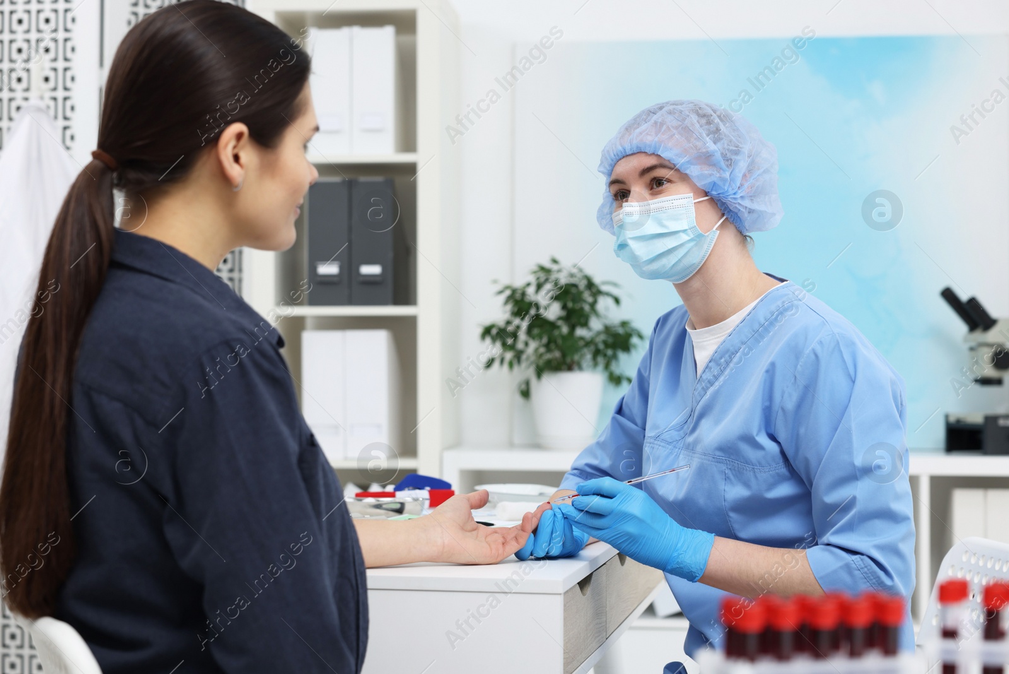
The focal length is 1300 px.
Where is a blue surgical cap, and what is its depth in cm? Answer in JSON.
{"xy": [704, 159], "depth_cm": 195.4}
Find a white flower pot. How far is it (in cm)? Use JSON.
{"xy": [566, 409], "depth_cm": 285.0}
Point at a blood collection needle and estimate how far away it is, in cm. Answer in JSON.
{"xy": [629, 481], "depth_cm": 187.5}
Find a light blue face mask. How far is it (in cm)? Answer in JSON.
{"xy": [662, 237], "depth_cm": 196.2}
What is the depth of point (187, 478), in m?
1.30
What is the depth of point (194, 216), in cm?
142.2
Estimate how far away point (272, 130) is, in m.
1.43
